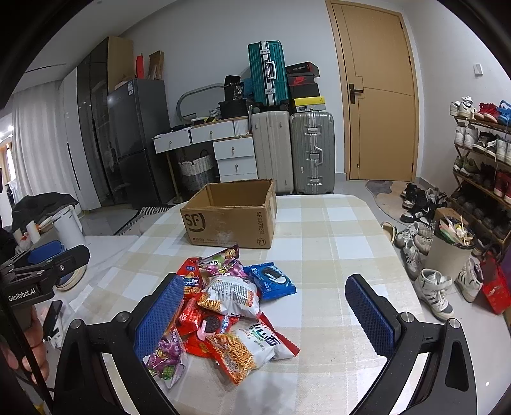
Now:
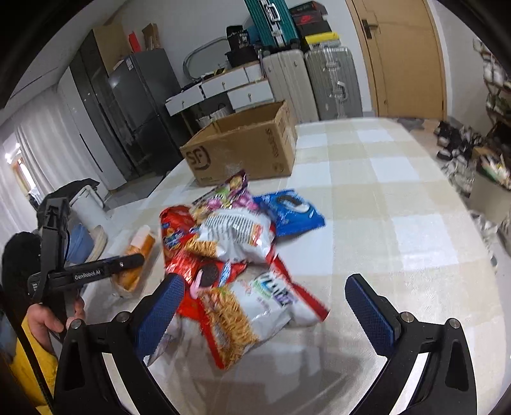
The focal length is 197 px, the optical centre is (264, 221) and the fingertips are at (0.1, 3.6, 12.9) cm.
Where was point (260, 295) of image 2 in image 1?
[256, 339]
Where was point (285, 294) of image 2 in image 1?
[272, 339]
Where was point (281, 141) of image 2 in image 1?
[267, 221]
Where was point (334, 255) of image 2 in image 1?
[302, 314]
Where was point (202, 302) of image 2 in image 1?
[211, 343]
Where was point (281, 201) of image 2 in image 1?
[265, 273]
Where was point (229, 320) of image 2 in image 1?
[238, 354]
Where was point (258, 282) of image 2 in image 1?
[254, 330]
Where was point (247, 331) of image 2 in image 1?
[251, 361]
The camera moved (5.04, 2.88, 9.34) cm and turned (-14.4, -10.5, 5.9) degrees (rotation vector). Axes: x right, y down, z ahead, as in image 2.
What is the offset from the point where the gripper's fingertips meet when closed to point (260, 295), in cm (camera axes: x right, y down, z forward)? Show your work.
Match in image 1: (256, 339)
Lens distortion: large, but it mostly cancels out here
Corrected for the turn = (256, 339) rotated by (14.4, 10.5, -5.9) degrees = (300, 279)
Parallax in x = 300 − 260 = 40 px
Pixels from centre = 300 − 264 = 36 px
Depth = (focal length × move right − pixels from centre × move ahead) ÷ parallax = (197 × 5.04 − 36 × 9.34) ÷ 40 = (992.88 − 336.24) ÷ 40 = 656.64 ÷ 40 = 16.4 cm
Right of the camera ≈ -0.4 cm
Down from the camera ≈ 6.5 cm
From the fingertips = (right, down, depth) − fingertips = (-0.4, 6.5, 16.4) − (0.1, 3.6, 12.9) = (-0.5, 2.9, 3.5) cm
Would closing now pinch that exact spot? no
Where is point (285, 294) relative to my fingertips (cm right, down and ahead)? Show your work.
Match in image 1: (272, 339)
Lens distortion: large, but it mostly cancels out here
Corrected for the turn = (272, 339) rotated by (14.4, 10.5, -5.9) degrees = (315, 279)
Parallax in x = 315 − 285 = 30 px
Pixels from centre = 315 − 264 = 51 px
Depth = (focal length × move right − pixels from centre × move ahead) ÷ parallax = (197 × 5.04 − 51 × 9.34) ÷ 30 = (992.88 − 476.34) ÷ 30 = 516.54 ÷ 30 = 17.2 cm
Right of the camera ≈ 1.9 cm
Down from the camera ≈ 6.8 cm
From the fingertips = (right, down, depth) − fingertips = (1.9, 6.8, 17.2) − (0.1, 3.6, 12.9) = (1.8, 3.2, 4.3) cm
Would closing now pinch that exact spot? no
